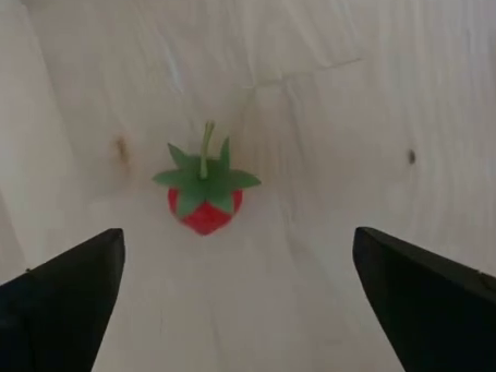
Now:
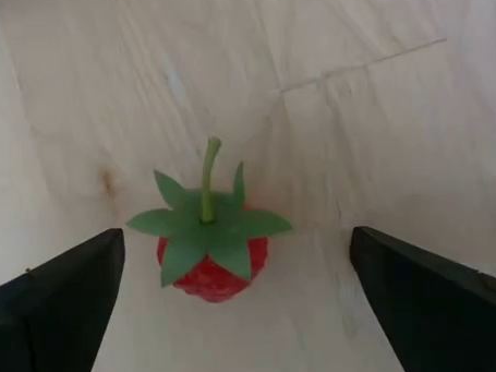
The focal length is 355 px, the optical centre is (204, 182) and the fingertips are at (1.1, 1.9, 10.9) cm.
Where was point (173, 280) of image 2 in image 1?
[181, 218]
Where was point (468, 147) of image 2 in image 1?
[372, 132]
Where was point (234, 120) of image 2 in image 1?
[221, 107]
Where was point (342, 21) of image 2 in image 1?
[298, 39]
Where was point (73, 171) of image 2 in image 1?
[93, 139]
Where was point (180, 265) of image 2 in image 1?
[186, 208]
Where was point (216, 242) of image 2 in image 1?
[211, 192]
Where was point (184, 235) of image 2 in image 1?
[189, 187]
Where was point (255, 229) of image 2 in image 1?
[236, 183]
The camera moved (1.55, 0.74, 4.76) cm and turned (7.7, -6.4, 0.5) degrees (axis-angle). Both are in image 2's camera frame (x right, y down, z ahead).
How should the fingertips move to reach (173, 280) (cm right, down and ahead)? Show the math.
In image 1: (181, 218)
Lens distortion: small
Corrected for the turn = (181, 218) rotated by (-7.7, 6.4, -0.5) degrees = (221, 267)
Parallax in x = 221 - 173 = 48 px
Pixels from centre = 221 - 204 = 17 px
Depth = (focal length × move right - pixels from centre × move ahead) / parallax = (355 × 1.55 - 17 × 4.76) / 48 = (550.25 - 80.92) / 48 = 469.33 / 48 = 9.8 cm
Right of the camera = (x - centre x) × depth / focal length = (173 - 204) × 9.8 / 355 = -0.9 cm
Down from the camera = (y - centre y) × depth / focal length = (280 - 182) × 9.8 / 355 = 2.7 cm
From the fingertips = (right, down, depth) - fingertips = (-0.9, 2.7, 9.8) - (1.1, 1.9, 10.9) = (-2.0, 0.8, -1.1) cm
Between the fingers? yes
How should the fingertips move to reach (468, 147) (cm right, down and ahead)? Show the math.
In image 1: (372, 132)
Lens distortion: small
Corrected for the turn = (372, 132) rotated by (-7.7, 6.4, -0.5) degrees = (421, 177)
Parallax in x = 421 - 468 = -47 px
Pixels from centre = 421 - 204 = 217 px
Depth = (focal length × move right - pixels from centre × move ahead) / parallax = (355 × 1.55 - 217 × 4.76) / (-47) = (550.25 - 1032.92) / (-47) = -482.67 / (-47) = 10.3 cm
Right of the camera = (x - centre x) × depth / focal length = (468 - 204) × 10.3 / 355 = 7.7 cm
Down from the camera = (y - centre y) × depth / focal length = (147 - 182) × 10.3 / 355 = -1.0 cm
From the fingertips = (right, down, depth) - fingertips = (7.7, -1.0, 10.3) - (1.1, 1.9, 10.9) = (6.6, -2.9, -0.6) cm
Between the fingers? no
